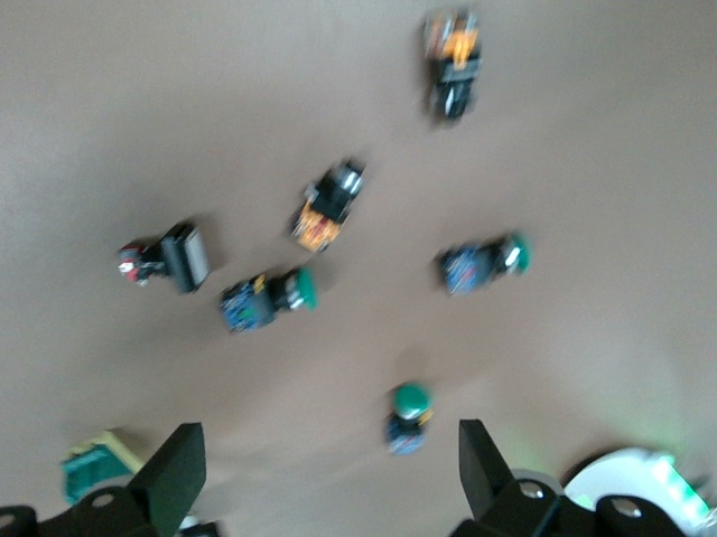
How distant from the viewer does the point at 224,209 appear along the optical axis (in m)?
0.356

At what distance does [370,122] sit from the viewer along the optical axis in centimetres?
34.7

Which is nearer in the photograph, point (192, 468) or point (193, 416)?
point (192, 468)

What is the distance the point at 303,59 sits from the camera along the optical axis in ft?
1.046

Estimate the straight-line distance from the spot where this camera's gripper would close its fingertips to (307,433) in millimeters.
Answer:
344

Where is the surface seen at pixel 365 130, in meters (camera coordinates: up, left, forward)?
(0.113, -0.004, 0.349)

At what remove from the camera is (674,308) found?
1.658 ft

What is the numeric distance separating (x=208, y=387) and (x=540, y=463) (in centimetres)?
45.1

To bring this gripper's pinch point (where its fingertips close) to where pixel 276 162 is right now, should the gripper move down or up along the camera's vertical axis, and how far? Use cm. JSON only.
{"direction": "up", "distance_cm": 14.6}

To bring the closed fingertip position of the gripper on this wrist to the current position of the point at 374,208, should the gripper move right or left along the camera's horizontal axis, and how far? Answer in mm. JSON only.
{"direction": "right", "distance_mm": 23}

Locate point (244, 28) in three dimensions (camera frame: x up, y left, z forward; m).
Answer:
(0.171, 0.082, 0.303)

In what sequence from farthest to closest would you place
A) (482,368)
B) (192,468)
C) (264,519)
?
1. (264,519)
2. (482,368)
3. (192,468)

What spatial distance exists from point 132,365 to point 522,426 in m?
0.456

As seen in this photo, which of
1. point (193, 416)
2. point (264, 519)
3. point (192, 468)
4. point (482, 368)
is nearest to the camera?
point (192, 468)

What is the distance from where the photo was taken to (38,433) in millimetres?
416

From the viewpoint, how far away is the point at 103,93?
0.304 m

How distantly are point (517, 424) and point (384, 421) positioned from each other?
0.176 meters

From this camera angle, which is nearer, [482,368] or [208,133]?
[208,133]

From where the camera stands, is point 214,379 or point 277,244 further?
point 214,379

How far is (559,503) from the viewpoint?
0.100 meters

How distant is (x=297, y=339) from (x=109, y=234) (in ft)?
0.616

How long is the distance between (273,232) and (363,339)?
145mm

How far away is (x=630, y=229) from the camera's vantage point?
44.3 cm

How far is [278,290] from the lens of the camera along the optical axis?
0.372 m

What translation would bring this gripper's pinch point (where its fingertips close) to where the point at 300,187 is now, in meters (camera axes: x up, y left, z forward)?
(0.129, 0.039, 0.196)

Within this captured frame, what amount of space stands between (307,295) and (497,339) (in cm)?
22.8

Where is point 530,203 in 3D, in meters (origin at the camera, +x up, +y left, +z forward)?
(0.063, -0.160, 0.408)
